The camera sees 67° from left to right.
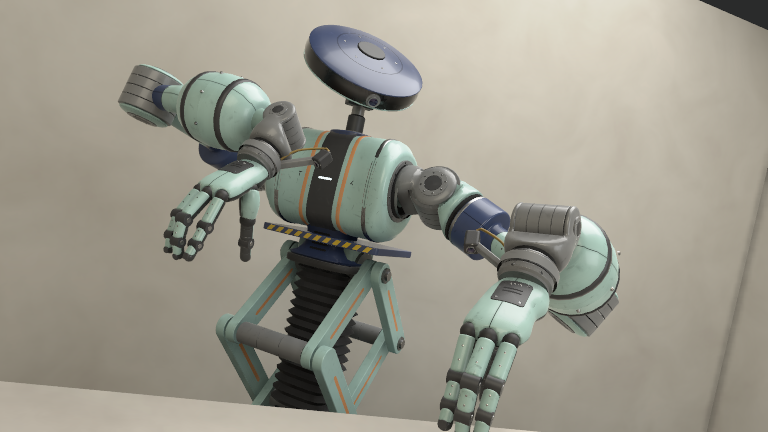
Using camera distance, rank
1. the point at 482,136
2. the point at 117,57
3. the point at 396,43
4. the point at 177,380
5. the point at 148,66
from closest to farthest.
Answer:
the point at 148,66 < the point at 117,57 < the point at 177,380 < the point at 396,43 < the point at 482,136

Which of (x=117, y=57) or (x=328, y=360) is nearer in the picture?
(x=328, y=360)

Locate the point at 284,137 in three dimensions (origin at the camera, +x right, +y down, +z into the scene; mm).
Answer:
(-144, -114, 839)

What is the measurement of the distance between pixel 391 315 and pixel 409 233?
1.002 meters

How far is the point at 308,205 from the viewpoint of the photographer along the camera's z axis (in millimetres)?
1199

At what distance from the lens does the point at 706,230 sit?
2.769 m

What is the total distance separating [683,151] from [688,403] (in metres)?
1.229

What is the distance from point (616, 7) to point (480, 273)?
1298 millimetres

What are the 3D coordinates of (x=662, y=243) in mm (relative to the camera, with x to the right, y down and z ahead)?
(1298, 128, 2691)

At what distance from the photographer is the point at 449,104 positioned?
7.521ft

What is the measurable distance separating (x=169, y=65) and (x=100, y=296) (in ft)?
2.671

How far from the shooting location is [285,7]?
2061mm

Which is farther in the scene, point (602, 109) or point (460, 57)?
point (602, 109)

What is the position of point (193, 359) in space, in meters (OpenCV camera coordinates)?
(-0.680, 0.512, 2.061)

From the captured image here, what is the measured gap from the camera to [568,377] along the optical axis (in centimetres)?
258.5

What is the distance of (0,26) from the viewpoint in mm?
1793

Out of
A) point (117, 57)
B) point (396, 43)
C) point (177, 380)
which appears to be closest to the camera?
point (117, 57)

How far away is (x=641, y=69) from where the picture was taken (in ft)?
8.437

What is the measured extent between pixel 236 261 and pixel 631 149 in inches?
70.08

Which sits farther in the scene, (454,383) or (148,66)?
(148,66)

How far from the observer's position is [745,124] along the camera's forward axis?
2792 mm

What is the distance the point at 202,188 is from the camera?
29.94 inches

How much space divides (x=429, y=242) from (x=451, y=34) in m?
0.825
